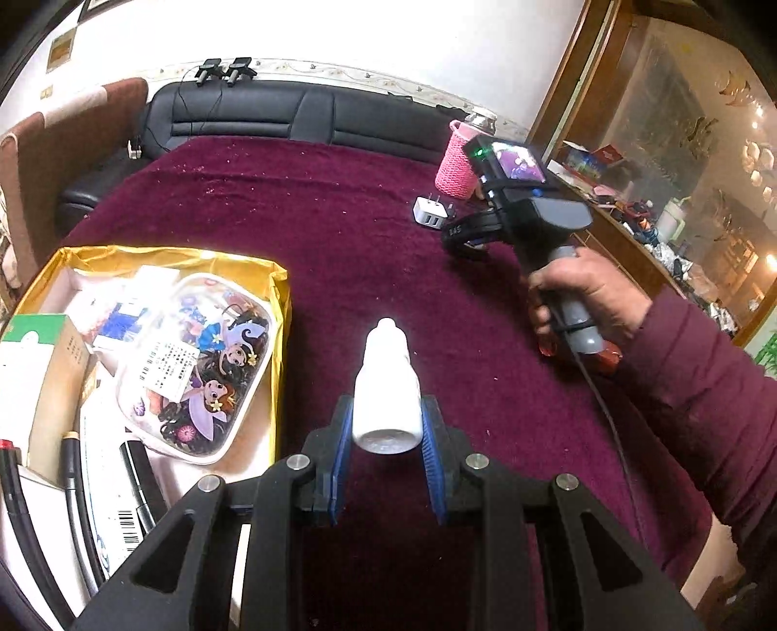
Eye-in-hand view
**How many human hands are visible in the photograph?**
One human hand is visible.

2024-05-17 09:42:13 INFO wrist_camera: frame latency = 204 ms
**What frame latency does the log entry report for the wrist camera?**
The reported frame latency is 204 ms.

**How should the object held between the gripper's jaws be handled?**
Grip gently and keep it steady.

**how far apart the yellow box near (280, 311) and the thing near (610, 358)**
35.3 centimetres.

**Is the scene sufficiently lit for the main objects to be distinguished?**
Yes, the lighting is adequate and the main objects are clearly distinguishable.

